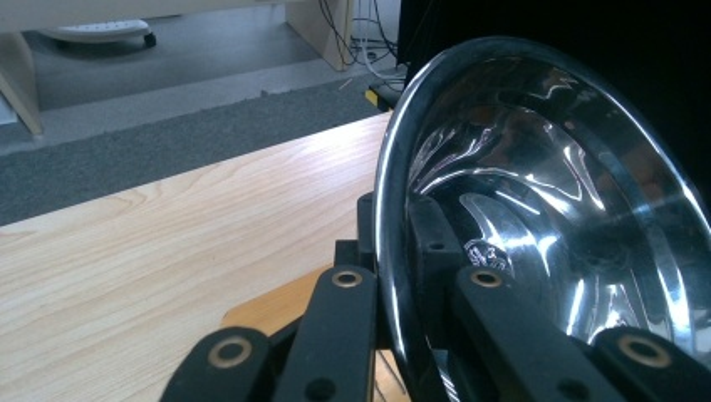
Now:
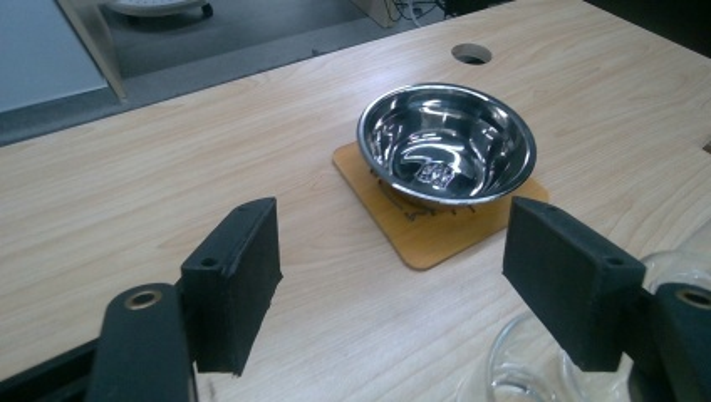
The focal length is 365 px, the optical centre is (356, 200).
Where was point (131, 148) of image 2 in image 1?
out of view
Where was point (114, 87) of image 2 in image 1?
[27, 123]
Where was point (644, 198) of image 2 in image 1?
hidden
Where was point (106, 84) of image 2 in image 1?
[16, 119]
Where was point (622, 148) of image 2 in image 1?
hidden
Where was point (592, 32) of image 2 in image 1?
hidden
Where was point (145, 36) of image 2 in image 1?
[74, 63]
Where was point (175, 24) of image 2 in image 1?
[112, 52]
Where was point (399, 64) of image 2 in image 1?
[324, 174]
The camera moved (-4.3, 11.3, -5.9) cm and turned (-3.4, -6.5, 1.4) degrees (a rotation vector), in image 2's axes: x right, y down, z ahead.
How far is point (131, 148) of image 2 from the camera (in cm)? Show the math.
Same point in image 1: out of view, so can't triangulate
Depth by eye ≈ 33.9 cm
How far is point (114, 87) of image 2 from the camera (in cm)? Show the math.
Same point in image 1: (27, 123)
Lens distortion: small
Corrected for the turn = (27, 123) rotated by (3.4, 6.5, -1.4) degrees = (90, 115)
Shift in y = 115 - 87 = 28 px
Pixels from centre = 115 - 200 = -85 px
Depth = (focal length * move down - pixels from centre * move ahead) / shift = (365 * 11.3 - (-85) * (-5.9)) / 28 = (4124.5 - 501.5) / 28 = 3623 / 28 = 129.4 cm
